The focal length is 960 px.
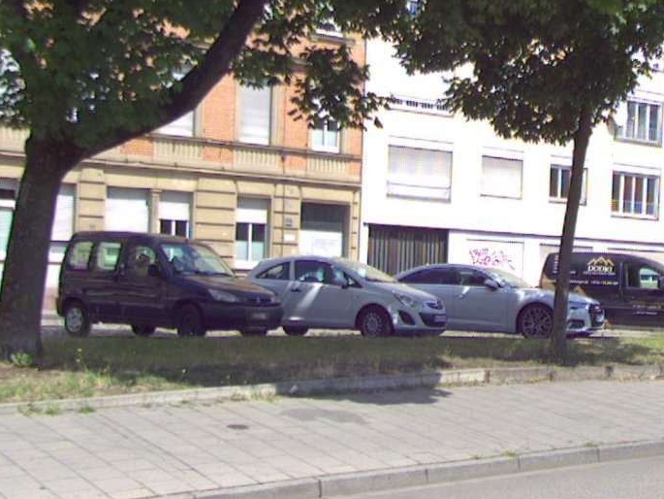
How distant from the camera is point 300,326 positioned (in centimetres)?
1704

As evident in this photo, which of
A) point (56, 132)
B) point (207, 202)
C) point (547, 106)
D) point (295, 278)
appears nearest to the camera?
point (56, 132)

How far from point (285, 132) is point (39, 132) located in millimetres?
19648

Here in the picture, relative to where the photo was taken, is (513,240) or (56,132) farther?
(513,240)

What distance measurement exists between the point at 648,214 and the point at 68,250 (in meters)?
25.1

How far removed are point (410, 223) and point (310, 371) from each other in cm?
2042

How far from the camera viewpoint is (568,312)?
55.8ft

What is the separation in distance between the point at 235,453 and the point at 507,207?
26.2 m

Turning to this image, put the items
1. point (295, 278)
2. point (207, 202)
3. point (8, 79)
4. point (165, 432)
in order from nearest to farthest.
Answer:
point (165, 432)
point (8, 79)
point (295, 278)
point (207, 202)

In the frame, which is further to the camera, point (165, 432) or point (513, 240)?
point (513, 240)

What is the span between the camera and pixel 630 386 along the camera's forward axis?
12.1 metres

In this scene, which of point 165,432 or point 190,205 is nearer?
point 165,432

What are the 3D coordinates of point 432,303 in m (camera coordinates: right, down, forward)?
(1.77, 0.90, 16.50)

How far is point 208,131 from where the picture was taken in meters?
28.2

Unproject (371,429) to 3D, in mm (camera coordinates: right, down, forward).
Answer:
(373, 1579, 8688)

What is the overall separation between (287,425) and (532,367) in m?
4.78

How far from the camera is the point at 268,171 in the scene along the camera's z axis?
2879 centimetres

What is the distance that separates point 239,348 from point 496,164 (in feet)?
69.4

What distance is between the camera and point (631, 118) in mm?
35939

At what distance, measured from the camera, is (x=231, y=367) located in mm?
10942

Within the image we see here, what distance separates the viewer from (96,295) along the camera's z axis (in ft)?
53.3

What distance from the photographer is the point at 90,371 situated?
10086 millimetres

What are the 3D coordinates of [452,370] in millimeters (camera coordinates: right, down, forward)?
(1499, 1443, 11794)
